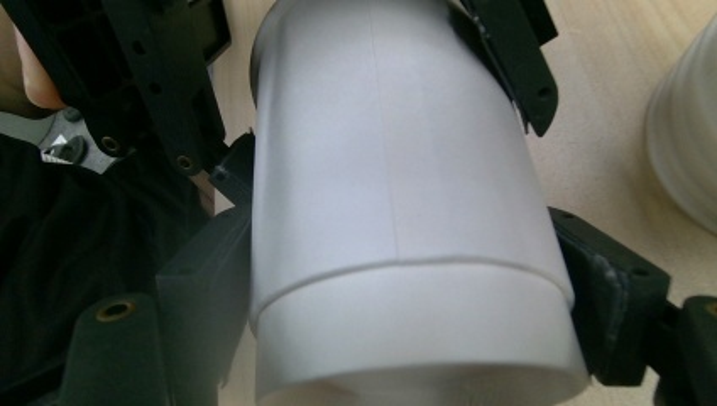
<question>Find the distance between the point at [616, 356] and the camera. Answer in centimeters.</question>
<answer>6.6 cm</answer>
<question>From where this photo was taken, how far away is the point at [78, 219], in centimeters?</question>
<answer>27.0 cm</answer>
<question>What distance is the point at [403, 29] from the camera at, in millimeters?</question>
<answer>71 mm</answer>
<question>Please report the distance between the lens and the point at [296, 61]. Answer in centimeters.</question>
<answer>7.5 cm</answer>
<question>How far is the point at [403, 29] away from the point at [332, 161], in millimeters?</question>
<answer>31 mm</answer>
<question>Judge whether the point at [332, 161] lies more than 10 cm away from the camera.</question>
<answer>no</answer>
